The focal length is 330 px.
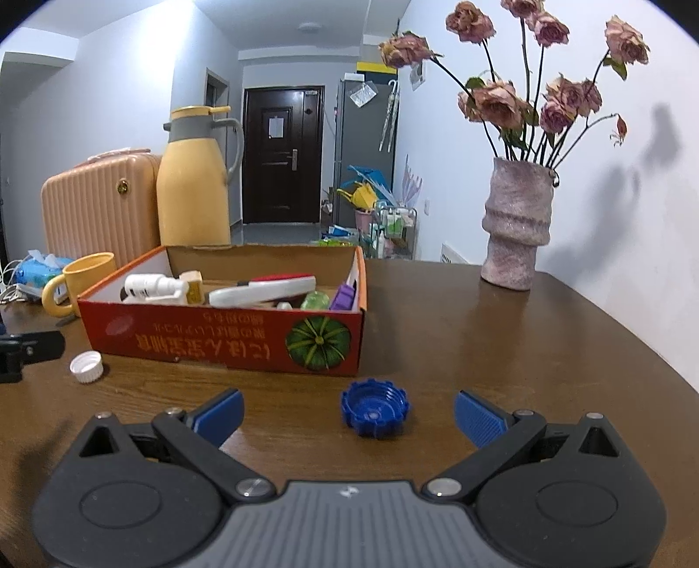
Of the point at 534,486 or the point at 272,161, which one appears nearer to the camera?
the point at 534,486

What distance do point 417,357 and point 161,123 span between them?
288.7cm

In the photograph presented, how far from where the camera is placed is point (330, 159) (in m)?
4.176

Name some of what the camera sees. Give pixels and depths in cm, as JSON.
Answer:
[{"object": "brown wooden tabletop", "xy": [437, 332], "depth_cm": 39.5}, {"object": "blue ridged plastic cap", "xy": [375, 407], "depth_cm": 25.1}]

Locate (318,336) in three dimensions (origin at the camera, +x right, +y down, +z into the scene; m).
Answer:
(-0.028, 0.018, 0.284)

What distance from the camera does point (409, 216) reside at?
6.486 ft

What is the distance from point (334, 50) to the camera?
331.2 centimetres

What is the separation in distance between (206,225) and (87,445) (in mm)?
525

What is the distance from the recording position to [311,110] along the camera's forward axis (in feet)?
12.685

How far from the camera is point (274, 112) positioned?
3.857m

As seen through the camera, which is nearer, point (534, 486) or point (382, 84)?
point (534, 486)

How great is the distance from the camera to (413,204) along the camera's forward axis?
2113mm

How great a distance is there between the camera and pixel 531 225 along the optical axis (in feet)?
1.594

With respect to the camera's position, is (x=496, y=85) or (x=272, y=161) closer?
(x=496, y=85)

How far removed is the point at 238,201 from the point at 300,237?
1.111m

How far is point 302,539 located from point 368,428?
194mm

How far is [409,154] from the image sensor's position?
2.214 m

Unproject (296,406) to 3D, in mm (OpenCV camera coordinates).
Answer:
(-46, 77, 265)
